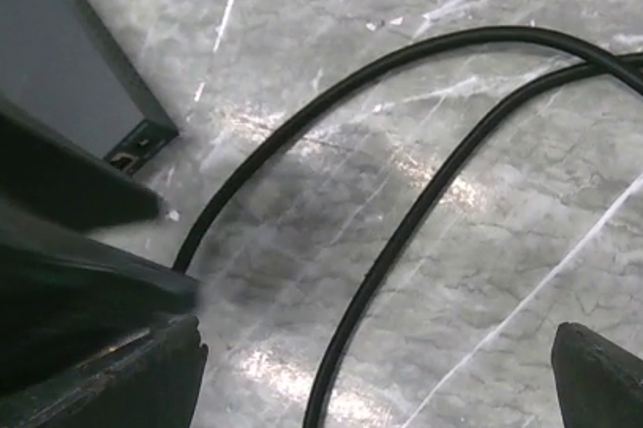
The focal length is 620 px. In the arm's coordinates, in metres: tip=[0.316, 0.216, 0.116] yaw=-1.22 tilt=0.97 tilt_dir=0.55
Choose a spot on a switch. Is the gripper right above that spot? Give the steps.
Switch: at (54, 52)
Spot straight below the gripper: (457, 325)
Error right in the picture ~ -0.172 m
Error up in the picture ~ 0.117 m
Picture right, in the arm's axes = (cos(yaw), sin(yaw)) = (cos(-1.22), sin(-1.22)) = (0.344, -0.939)
Picture up, in the arm's axes = (-sin(yaw), cos(yaw)) = (0.939, 0.344)
Move = error right * picture right + error up * picture up = -0.172 * (0.344, -0.939) + 0.117 * (0.939, 0.344) = (0.051, 0.202) m
New position = tip + move = (0.316, 0.216) + (0.051, 0.202) = (0.367, 0.418) m
Distance to move = sqrt(0.051**2 + 0.202**2) = 0.208 m
Lined up (within 0.02 m)? 0.208 >= 0.02, so no
